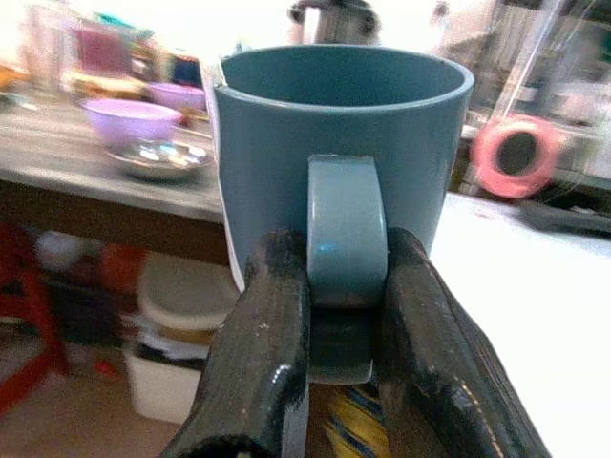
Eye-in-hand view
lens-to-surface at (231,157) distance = 10 centimetres
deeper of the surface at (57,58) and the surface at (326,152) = the surface at (57,58)
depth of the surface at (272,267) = 7 centimetres
